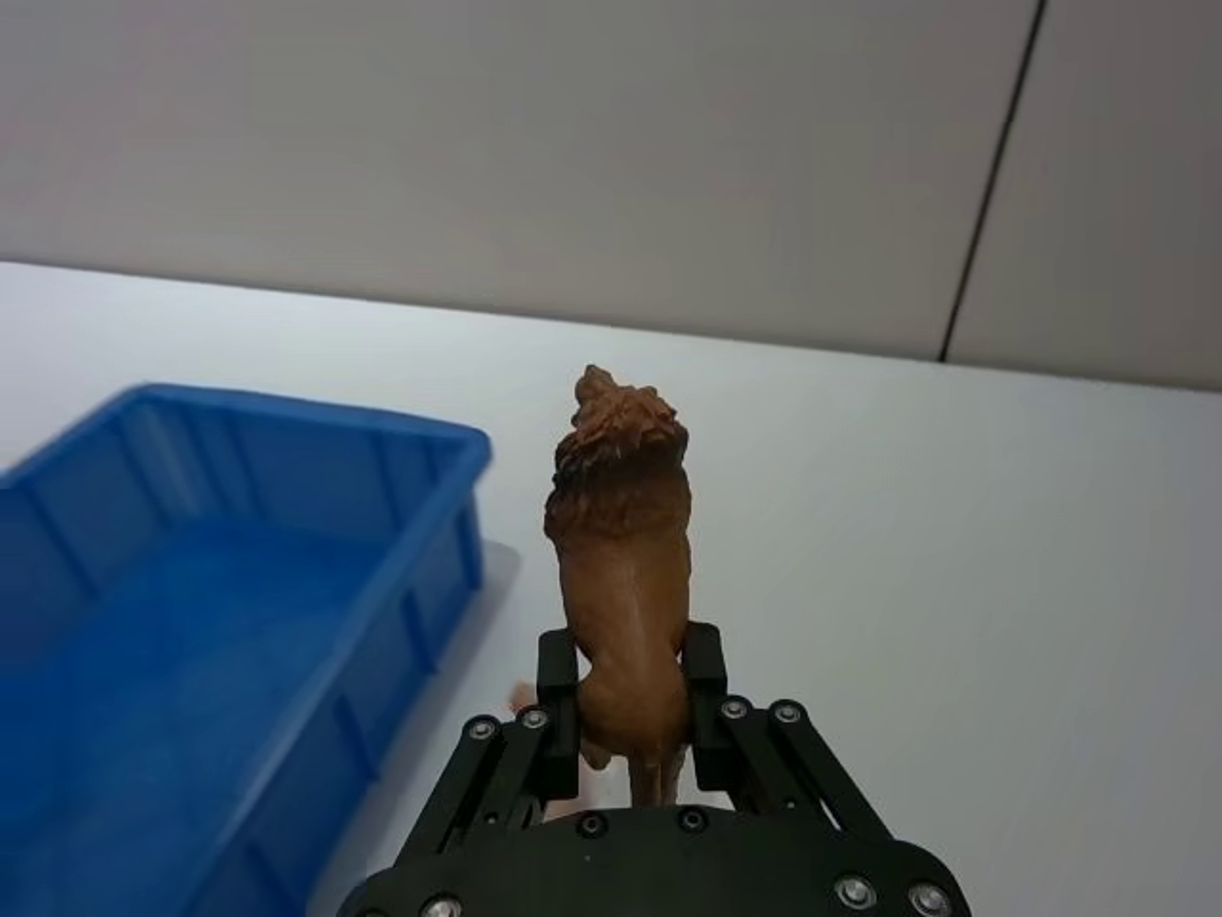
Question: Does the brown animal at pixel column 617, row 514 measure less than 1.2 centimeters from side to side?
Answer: no

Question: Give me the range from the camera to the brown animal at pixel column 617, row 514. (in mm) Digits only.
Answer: 164

